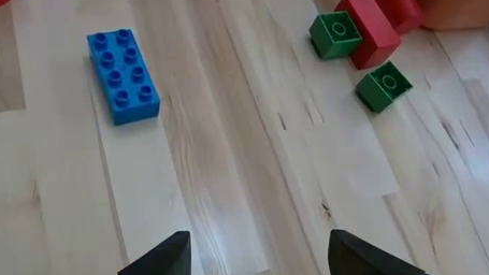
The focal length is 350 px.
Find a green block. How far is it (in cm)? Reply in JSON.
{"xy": [334, 35], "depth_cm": 29.9}
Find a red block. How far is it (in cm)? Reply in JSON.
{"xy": [380, 42], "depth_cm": 29.5}
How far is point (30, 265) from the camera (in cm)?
20.1
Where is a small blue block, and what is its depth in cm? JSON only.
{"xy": [131, 95], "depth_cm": 23.4}
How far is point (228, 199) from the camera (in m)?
0.24
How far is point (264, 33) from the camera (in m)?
0.31
